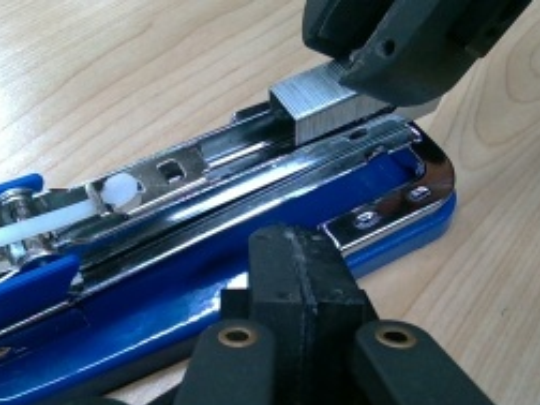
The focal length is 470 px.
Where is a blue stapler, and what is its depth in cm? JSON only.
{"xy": [58, 281], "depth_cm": 9.0}
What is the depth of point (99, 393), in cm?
10.1
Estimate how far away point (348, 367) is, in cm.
6.8
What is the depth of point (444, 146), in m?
0.152
